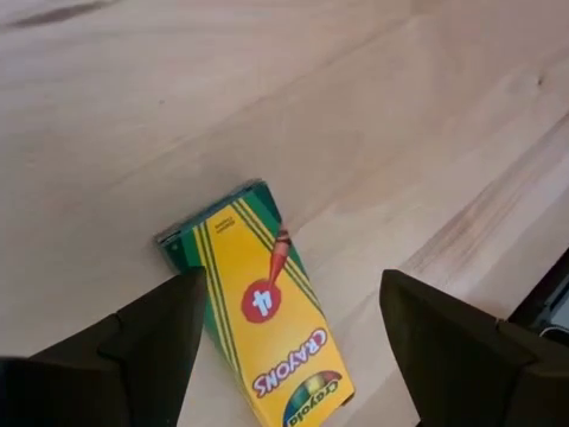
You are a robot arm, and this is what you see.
The camera's distance to the surface at (x=125, y=257) comes out to 11.2 cm.
In the depth comparison of the yellow crayon box seen at (x=257, y=303) and the surface at (x=442, y=174), the closer one is the yellow crayon box seen at (x=257, y=303).
The distance from the camera to the surface at (x=347, y=362) exceeds that to the surface at (x=301, y=147) by 3.3 cm.
The surface at (x=323, y=210) lies at roughly 15.2 cm from the camera.
The photo places the surface at (x=318, y=318) at a depth of 14.5 cm.
From where the picture was taken, the surface at (x=378, y=58) is about 15.7 cm away.
